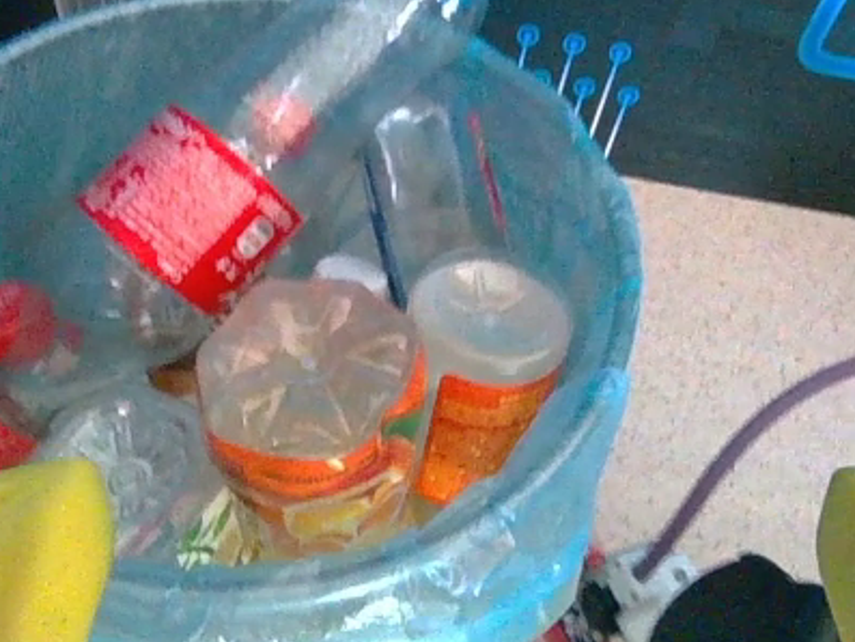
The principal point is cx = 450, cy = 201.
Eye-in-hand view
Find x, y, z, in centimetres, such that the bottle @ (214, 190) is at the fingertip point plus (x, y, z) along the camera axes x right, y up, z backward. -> [-7.6, 3.8, -17.4]
